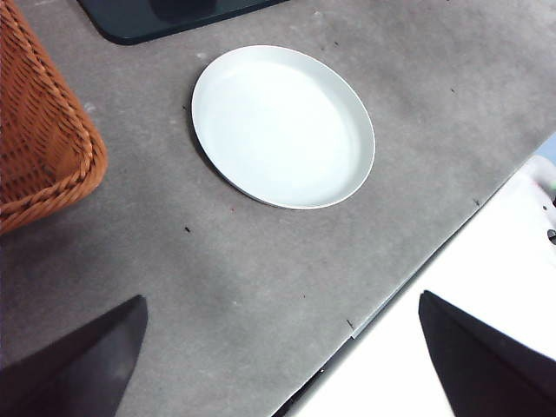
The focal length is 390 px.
Guess how far the spot at (352,130) is from the lens. Tell me briefly.
Around 16.6 inches.

quick q: the spot at (540,149) farther from cam than the spot at (62,34)? Write 1 for yes and 0 for no.
1

what's the gap in depth from the plate at (282,125) to the spot at (492,53)
Tell me briefly.
by 7.4 inches

Say the depth of the spot at (442,73). Answer in a sentence.
The depth is 20.8 inches.

Not the pixel distance, the real one: how far is the spot at (492,53) from the plate at (282,125)? Answer in a sentence.
They're about 15.4 inches apart.

Estimate the camera's range to the spot at (140,83). Tell me briefly.
Approximately 14.4 inches.

The spot at (442,73) from the spot at (352,130), distance? Answer in a sentence.
It's about 7.8 inches.

Given 10 inches, is the spot at (148,29) nearer the camera than that? Write 1 for yes and 0 for no.
0

